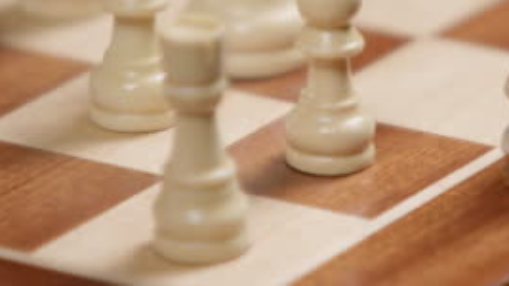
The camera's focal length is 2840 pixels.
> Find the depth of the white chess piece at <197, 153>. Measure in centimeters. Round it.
About 57 centimetres from the camera.
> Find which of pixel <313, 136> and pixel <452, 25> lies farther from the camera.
Pixel <452, 25>, it's more distant.
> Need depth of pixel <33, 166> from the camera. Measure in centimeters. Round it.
62 centimetres from the camera.
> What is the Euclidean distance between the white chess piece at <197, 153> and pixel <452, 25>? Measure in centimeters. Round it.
It's about 15 centimetres.
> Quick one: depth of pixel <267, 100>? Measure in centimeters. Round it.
Its depth is about 65 centimetres.
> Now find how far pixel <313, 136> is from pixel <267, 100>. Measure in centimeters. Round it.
Just about 5 centimetres.
